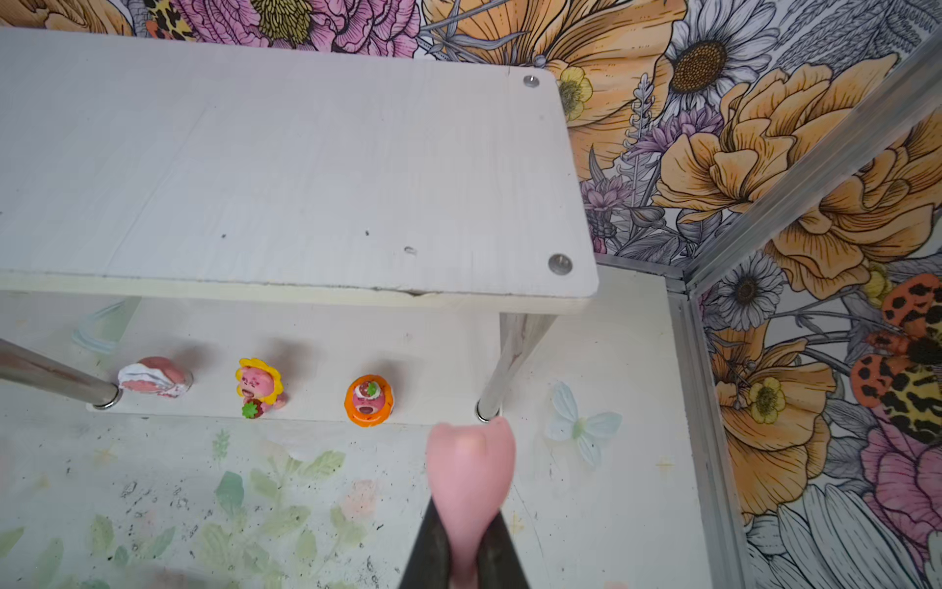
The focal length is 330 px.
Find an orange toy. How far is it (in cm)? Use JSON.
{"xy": [368, 403], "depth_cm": 36.5}
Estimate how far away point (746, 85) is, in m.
0.39
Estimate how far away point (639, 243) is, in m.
0.62
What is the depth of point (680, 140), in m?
0.45
